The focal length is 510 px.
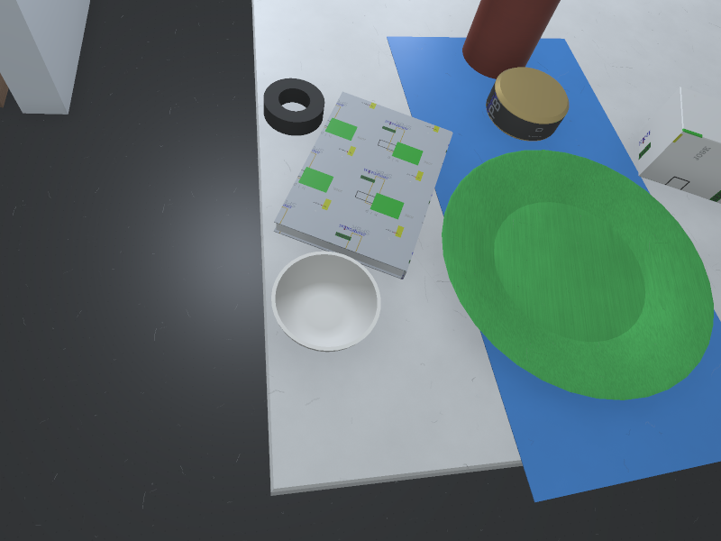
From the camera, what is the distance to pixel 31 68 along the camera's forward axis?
1.18 meters

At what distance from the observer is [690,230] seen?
1.772 ft

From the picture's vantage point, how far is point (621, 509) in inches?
41.53

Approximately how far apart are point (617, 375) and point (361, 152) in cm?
30.3

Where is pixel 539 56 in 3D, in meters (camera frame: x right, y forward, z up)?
(0.226, 0.642, 0.270)

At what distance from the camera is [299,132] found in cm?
51.4

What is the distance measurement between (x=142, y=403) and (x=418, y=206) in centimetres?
78.8

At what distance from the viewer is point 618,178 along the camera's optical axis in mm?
532

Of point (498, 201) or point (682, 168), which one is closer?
point (498, 201)

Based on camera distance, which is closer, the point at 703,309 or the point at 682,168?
the point at 703,309

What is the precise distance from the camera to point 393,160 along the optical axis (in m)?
0.50

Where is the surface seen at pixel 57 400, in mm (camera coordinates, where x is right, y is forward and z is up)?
(-587, 984, -252)

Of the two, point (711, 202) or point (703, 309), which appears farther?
point (711, 202)

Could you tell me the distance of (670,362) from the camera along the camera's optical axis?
43.8cm

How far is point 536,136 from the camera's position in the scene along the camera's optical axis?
55.4cm

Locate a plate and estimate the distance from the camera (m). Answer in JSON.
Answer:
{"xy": [578, 274], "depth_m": 0.482}

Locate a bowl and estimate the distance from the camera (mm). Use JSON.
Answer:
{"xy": [325, 301], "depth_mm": 428}

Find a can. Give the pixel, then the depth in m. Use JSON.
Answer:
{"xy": [526, 104], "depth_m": 0.541}

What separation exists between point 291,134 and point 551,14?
0.31m

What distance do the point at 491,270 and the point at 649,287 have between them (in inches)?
6.24
